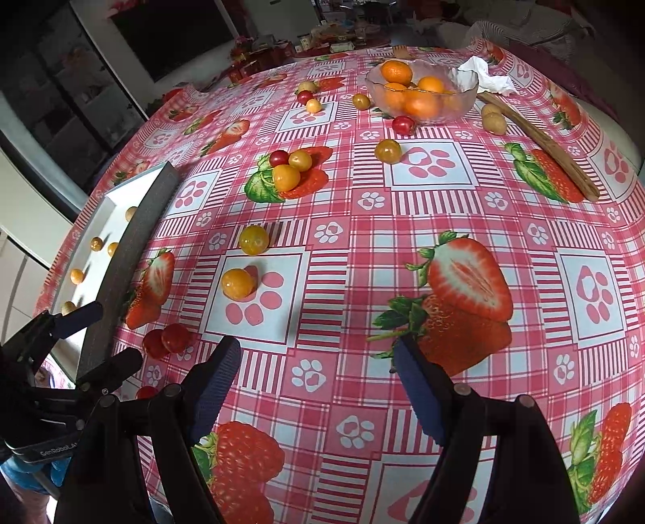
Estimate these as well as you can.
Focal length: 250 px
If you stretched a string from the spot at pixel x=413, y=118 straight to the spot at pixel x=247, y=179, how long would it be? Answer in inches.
6.9 inches
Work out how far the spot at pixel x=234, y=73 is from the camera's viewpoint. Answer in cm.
212.0 centimeters
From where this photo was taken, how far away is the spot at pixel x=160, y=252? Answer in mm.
220 millimeters
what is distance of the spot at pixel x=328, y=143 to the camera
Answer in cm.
22.4 centimeters
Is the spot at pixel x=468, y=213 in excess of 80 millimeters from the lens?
yes
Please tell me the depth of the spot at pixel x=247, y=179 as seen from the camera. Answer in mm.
231 millimeters
